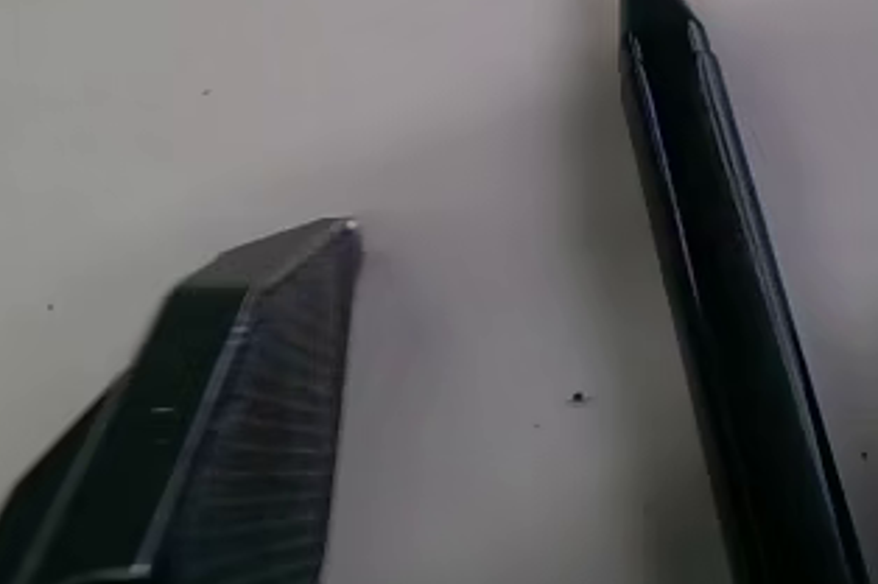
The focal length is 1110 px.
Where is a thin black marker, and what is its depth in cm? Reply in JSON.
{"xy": [733, 373], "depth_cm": 9.4}
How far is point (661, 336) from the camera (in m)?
0.104
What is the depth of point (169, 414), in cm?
6.6
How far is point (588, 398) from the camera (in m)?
0.103
